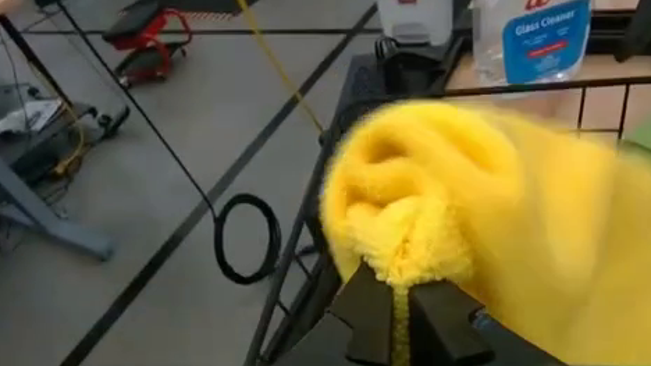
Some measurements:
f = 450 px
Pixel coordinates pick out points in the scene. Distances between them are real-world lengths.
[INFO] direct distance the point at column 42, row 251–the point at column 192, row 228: 2.4 feet
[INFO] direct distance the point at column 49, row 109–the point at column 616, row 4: 9.8 feet
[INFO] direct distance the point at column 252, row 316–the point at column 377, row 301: 4.8 feet
